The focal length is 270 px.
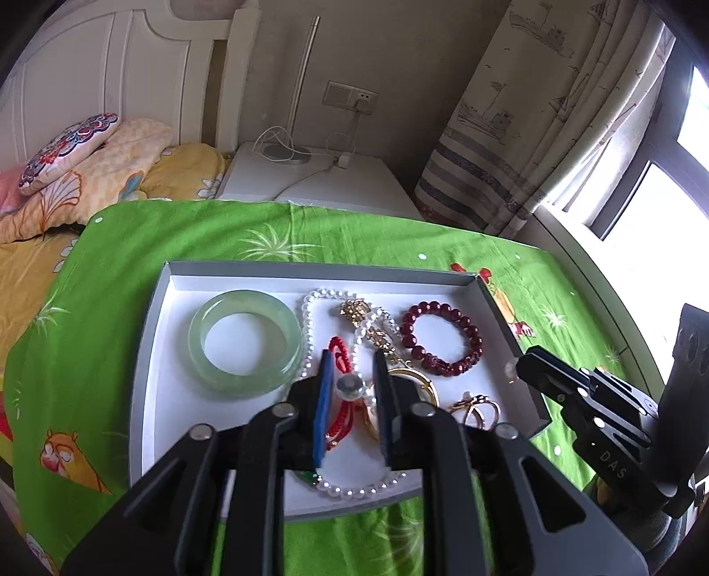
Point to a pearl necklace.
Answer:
(306, 328)

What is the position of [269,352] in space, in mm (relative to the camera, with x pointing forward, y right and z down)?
(180, -58, 42)

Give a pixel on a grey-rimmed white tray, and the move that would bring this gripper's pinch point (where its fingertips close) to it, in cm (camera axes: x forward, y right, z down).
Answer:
(310, 269), offset (8.0, -3.3, -5.2)

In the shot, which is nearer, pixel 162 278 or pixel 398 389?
pixel 398 389

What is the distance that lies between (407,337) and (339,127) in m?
0.85

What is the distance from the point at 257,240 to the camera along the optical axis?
0.25m

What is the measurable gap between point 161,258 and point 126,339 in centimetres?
8.7

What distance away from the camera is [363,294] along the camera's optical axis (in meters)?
0.24

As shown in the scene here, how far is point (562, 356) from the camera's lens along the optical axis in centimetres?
26.7

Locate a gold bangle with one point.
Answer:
[423, 381]

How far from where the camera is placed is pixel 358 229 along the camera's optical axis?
0.31 m

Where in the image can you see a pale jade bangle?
(244, 340)

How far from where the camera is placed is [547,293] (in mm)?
362

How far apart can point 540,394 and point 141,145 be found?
3.069 ft

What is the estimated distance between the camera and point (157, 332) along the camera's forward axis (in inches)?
5.96

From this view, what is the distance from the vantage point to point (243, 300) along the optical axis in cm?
18.1

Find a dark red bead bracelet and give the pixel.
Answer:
(443, 340)

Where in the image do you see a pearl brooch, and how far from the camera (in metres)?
(350, 386), 0.120 metres

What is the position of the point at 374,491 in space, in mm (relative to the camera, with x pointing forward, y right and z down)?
(132, 13, 120)

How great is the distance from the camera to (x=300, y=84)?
61.3 centimetres

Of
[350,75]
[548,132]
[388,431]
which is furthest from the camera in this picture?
[350,75]

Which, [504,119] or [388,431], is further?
[504,119]

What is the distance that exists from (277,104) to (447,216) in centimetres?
64.5
